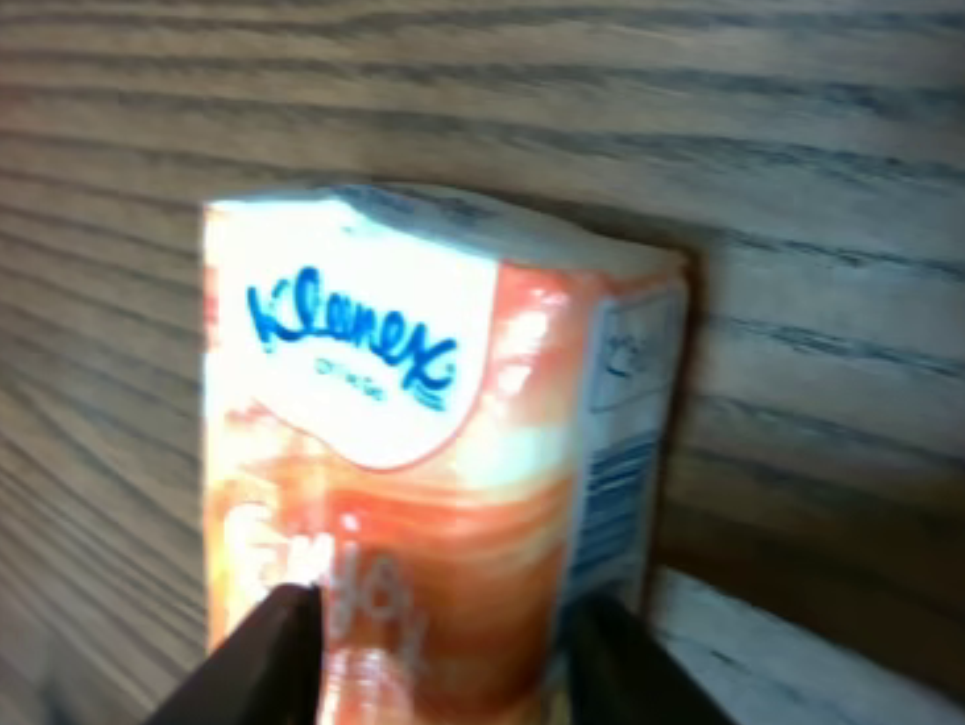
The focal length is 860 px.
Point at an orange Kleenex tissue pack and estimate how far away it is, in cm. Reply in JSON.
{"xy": [446, 336], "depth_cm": 8.1}
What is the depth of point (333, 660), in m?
0.09
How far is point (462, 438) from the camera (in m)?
0.08
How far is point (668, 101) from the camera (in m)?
0.10
